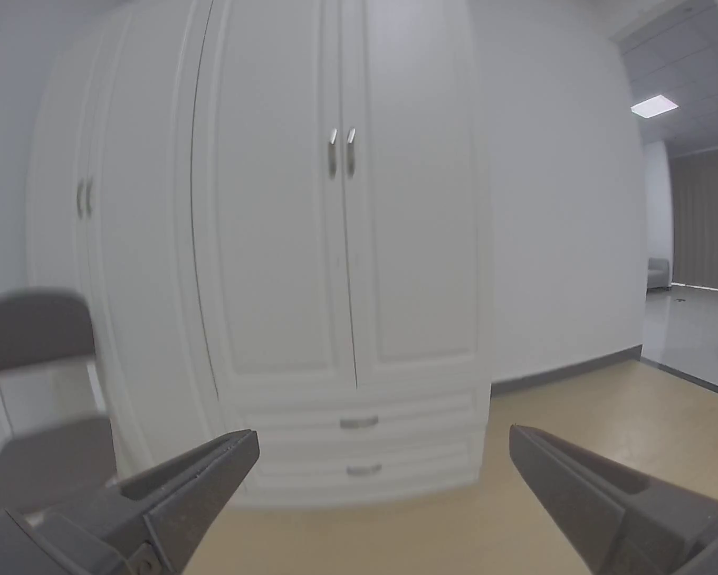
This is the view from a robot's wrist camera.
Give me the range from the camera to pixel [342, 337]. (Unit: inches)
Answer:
27.6 inches
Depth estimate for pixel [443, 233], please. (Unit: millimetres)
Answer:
680 millimetres
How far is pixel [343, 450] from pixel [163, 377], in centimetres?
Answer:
57.7 centimetres
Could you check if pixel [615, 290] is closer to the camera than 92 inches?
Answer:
Yes
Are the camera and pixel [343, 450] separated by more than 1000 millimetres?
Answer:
No
